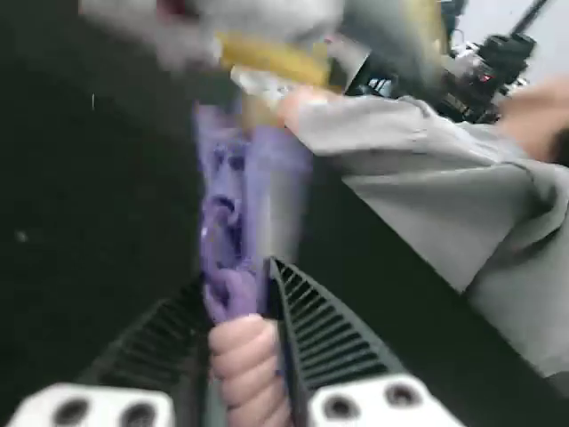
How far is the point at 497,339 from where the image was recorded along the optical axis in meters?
0.473

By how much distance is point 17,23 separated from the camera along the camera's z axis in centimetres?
52.4

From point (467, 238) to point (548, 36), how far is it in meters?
1.462

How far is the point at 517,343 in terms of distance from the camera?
51.5 cm

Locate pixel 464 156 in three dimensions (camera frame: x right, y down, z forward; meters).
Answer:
(0.235, -0.066, 0.513)

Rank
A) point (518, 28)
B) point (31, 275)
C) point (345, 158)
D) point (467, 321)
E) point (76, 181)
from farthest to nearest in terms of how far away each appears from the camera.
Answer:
point (518, 28)
point (345, 158)
point (467, 321)
point (76, 181)
point (31, 275)

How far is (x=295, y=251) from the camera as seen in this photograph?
1.399ft

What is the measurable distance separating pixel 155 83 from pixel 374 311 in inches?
16.66

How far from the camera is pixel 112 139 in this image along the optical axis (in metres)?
0.433

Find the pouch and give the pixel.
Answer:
(229, 223)

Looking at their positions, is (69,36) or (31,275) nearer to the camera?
(31,275)

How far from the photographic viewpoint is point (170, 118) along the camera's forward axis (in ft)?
1.696

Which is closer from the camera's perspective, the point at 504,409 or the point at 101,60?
the point at 504,409

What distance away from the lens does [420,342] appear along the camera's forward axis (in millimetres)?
407

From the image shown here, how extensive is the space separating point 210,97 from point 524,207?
449mm

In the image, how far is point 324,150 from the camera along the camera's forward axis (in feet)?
1.970

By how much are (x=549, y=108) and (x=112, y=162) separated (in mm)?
596

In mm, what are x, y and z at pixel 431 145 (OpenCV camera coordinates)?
(195, -80, 518)
